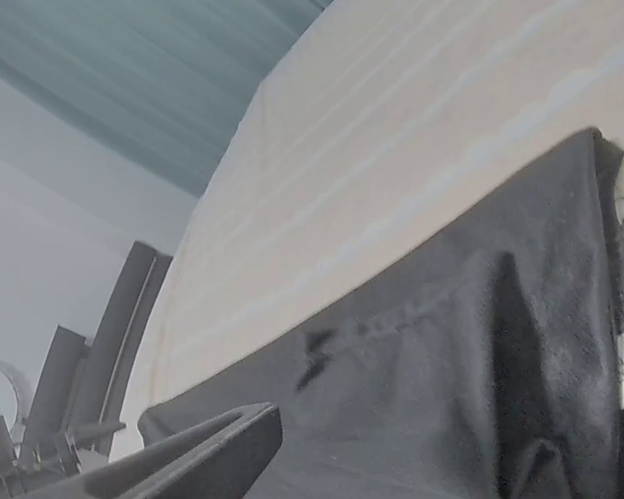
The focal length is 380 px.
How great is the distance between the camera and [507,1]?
8.56 inches

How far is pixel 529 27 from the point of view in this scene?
0.185 meters

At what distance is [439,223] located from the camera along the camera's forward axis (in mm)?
185

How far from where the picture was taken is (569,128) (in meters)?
0.133

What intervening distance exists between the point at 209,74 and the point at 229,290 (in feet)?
5.548

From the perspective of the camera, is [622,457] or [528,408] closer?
[622,457]

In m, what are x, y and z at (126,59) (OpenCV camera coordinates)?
(-1.008, -0.921, 1.869)

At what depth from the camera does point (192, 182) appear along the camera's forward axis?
8.524 feet

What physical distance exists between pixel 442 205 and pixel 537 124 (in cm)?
6.4

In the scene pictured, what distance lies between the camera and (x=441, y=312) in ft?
0.509

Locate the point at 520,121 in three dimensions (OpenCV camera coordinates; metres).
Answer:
(0.098, -0.062, 0.161)

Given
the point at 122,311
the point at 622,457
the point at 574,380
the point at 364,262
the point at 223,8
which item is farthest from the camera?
the point at 122,311

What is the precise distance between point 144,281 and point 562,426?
7.957ft

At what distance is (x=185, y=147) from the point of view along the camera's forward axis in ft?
7.675

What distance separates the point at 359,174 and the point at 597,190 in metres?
0.199

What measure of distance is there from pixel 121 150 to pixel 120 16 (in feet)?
3.097

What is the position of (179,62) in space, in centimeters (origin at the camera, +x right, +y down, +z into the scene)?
(-70.2, -88.4, 183.8)

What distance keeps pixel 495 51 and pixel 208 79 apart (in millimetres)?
1930

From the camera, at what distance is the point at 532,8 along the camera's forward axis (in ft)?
0.620

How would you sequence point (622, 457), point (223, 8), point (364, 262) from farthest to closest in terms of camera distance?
point (223, 8)
point (364, 262)
point (622, 457)

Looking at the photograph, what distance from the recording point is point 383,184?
0.828 feet

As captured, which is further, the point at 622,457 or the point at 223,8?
the point at 223,8

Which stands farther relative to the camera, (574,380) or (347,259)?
(347,259)
